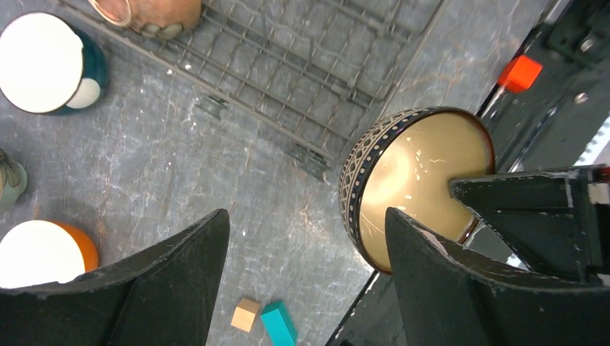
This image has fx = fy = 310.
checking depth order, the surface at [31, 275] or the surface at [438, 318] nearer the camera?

surface at [438, 318]

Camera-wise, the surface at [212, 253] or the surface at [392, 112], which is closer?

surface at [212, 253]

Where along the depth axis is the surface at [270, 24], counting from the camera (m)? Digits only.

0.376

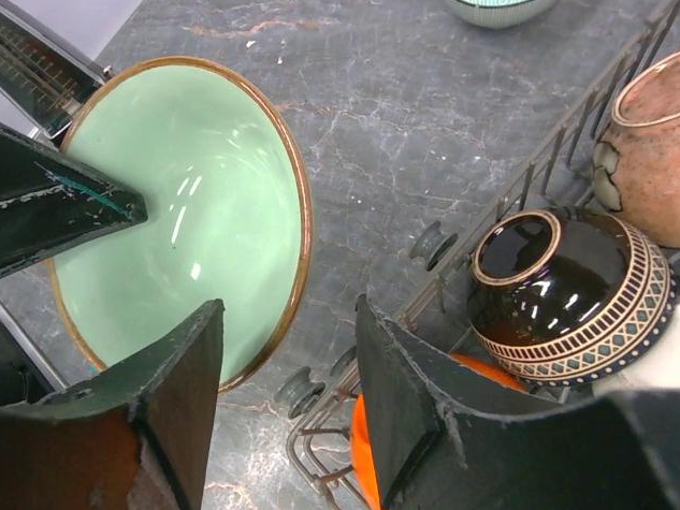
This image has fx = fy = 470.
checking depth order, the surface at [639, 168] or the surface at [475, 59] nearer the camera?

surface at [639, 168]

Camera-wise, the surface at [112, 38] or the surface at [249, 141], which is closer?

surface at [249, 141]

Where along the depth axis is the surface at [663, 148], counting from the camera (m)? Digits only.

0.260

